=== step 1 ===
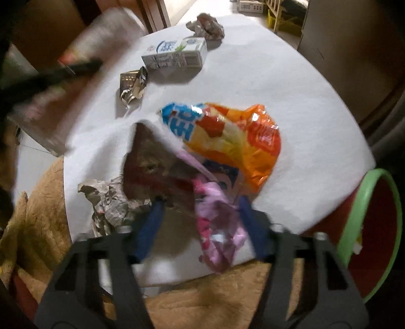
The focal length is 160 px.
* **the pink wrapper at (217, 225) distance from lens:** 0.10 meters
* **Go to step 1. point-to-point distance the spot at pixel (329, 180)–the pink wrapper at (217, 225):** 0.17 meters
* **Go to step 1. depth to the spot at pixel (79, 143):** 0.22 meters
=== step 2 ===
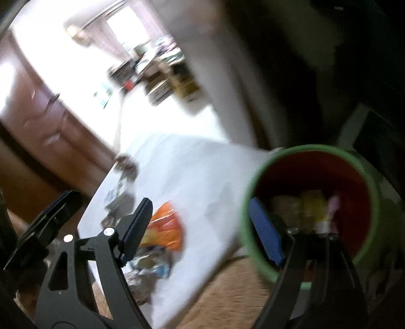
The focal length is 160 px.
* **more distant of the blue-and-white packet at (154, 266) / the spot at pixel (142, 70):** the spot at pixel (142, 70)
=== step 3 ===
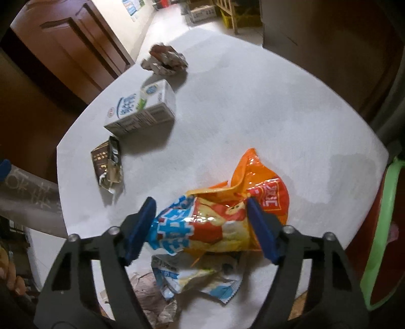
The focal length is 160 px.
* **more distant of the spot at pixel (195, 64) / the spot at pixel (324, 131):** the spot at pixel (195, 64)
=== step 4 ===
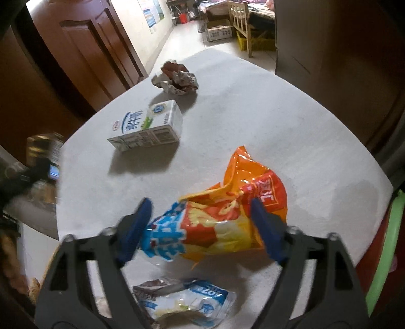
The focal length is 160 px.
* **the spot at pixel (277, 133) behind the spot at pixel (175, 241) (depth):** 0.09 meters
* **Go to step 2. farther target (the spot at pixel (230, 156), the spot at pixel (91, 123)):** the spot at pixel (91, 123)
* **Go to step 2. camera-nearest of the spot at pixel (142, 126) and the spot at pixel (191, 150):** the spot at pixel (191, 150)
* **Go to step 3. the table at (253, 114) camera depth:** 0.19 meters
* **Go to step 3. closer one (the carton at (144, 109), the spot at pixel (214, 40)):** the carton at (144, 109)
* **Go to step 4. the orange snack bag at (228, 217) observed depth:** 0.10 meters
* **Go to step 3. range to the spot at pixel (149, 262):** 0.15 meters
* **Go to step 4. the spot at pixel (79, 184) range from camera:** 0.22 meters
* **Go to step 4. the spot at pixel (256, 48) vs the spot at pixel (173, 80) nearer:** the spot at pixel (173, 80)
